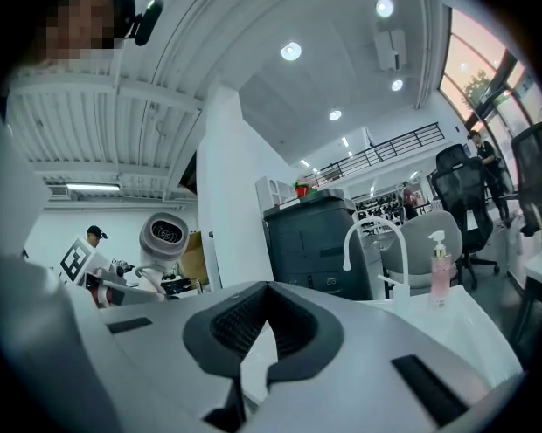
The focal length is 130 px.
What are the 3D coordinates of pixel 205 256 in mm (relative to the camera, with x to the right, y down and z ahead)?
(-778, 477, 1451)

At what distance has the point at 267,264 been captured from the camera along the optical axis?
788mm

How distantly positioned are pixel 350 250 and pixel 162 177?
331.9 centimetres

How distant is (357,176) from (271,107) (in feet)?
14.92

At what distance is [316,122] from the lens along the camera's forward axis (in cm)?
442.8

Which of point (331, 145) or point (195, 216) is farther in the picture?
point (331, 145)

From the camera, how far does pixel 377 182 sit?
4755 mm

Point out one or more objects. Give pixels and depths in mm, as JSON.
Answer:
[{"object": "hair dryer", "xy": [163, 240], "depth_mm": 142}]

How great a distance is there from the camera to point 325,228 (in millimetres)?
669

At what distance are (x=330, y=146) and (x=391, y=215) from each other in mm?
4062

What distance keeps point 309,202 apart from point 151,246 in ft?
2.25

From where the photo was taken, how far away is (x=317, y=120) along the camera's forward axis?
434.6 cm

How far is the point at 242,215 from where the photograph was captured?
75.5 cm

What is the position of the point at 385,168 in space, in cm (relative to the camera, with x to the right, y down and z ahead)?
(486.2, -204.9, 436.6)

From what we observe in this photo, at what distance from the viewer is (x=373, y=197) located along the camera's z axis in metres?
4.95

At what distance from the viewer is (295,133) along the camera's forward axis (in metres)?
4.88

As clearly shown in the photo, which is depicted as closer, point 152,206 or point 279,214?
point 279,214

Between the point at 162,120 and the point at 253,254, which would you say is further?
the point at 162,120
